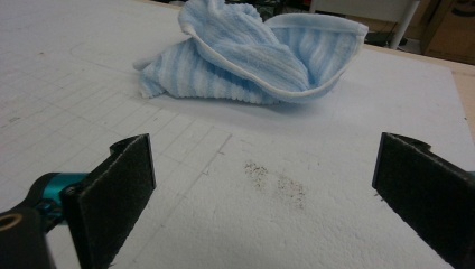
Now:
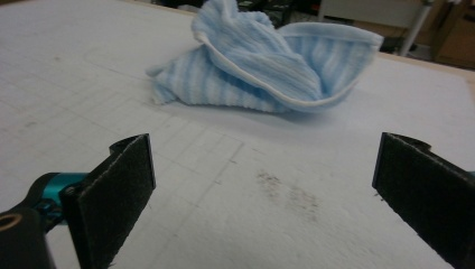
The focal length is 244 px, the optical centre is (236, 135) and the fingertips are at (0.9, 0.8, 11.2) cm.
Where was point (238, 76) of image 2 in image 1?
[226, 68]
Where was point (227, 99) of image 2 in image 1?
[215, 91]
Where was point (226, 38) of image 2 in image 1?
[213, 30]
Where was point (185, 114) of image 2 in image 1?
[173, 107]
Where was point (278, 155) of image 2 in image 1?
[266, 145]
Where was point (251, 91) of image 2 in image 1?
[239, 83]
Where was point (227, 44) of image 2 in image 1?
[215, 35]
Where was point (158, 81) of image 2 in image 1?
[145, 74]
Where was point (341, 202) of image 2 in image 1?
[327, 190]
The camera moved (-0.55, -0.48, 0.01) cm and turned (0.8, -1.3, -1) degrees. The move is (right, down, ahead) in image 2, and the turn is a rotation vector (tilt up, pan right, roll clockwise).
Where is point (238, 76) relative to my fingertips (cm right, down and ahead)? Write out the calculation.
In image 1: (226, 68)
Lens distortion: small
Without the rotation = (226, 68) rotated by (-0.8, 1.3, 1) degrees = (233, 72)
Disparity in x = 233 - 238 = -5 px, too small to triangulate
Depth ≈ 22.8 cm
Right of the camera = (x - centre x) · depth / focal length = (238 - 236) · 22.8 / 244 = 0.2 cm
Down from the camera = (y - centre y) · depth / focal length = (76 - 135) · 22.8 / 244 = -5.5 cm
From the fingertips = (right, down, depth) - fingertips = (0.2, -5.5, 22.8) - (0.9, 0.8, 11.2) = (-0.7, -6.3, 11.6) cm
Between the fingers? no
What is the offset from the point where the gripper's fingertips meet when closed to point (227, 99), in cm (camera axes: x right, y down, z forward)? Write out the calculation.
In image 1: (215, 91)
Lens distortion: small
Without the rotation = (215, 91) rotated by (-0.8, 1.3, 1) degrees = (221, 94)
Disparity in x = 221 - 227 = -6 px, too small to triangulate
Depth ≈ 23.8 cm
Right of the camera = (x - centre x) · depth / focal length = (227 - 236) · 23.8 / 244 = -0.9 cm
Down from the camera = (y - centre y) · depth / focal length = (99 - 135) · 23.8 / 244 = -3.5 cm
From the fingertips = (right, down, depth) - fingertips = (-0.9, -3.5, 23.8) - (0.9, 0.8, 11.2) = (-1.8, -4.3, 12.6) cm
Between the fingers? no
